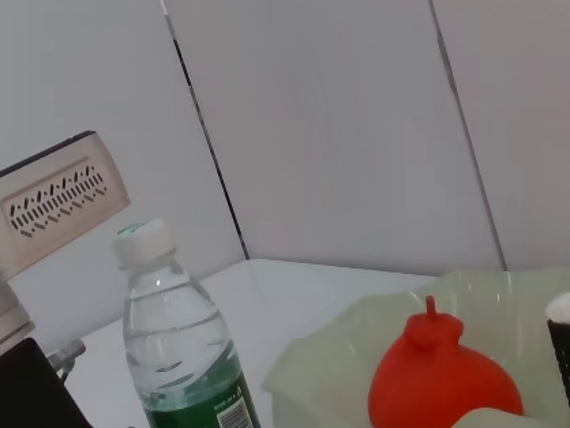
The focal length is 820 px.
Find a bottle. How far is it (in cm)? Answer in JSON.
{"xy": [191, 379], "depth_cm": 44.8}
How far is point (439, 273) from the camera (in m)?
0.775
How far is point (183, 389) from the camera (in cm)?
44.8
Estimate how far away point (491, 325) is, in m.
0.555
